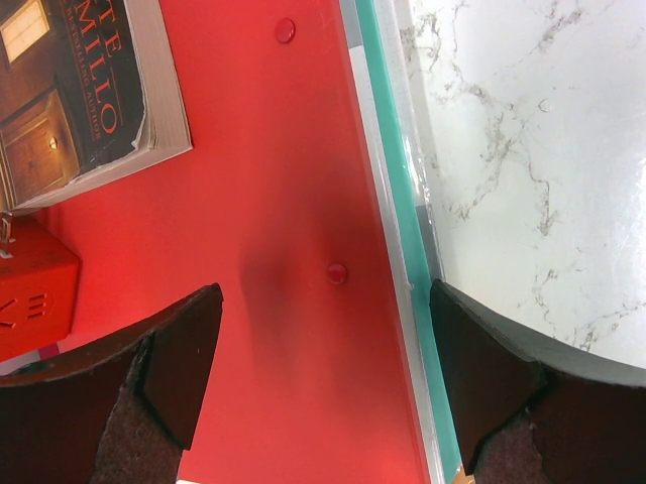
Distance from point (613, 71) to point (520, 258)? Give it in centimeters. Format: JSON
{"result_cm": 7.5}
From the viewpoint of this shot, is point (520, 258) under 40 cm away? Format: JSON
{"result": true}
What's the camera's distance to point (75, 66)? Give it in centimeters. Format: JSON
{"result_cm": 17.0}
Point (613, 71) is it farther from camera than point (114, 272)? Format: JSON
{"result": false}
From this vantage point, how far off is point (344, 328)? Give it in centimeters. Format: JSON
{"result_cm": 14.6}
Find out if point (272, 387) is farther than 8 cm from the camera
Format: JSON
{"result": true}
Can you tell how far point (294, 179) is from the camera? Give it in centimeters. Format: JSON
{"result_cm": 14.6}
